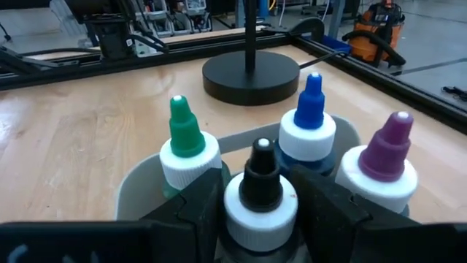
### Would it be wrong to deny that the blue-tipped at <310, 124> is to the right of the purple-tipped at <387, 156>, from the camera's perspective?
no

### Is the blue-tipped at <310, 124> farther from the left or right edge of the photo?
left

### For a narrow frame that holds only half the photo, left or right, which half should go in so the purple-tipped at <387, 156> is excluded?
left

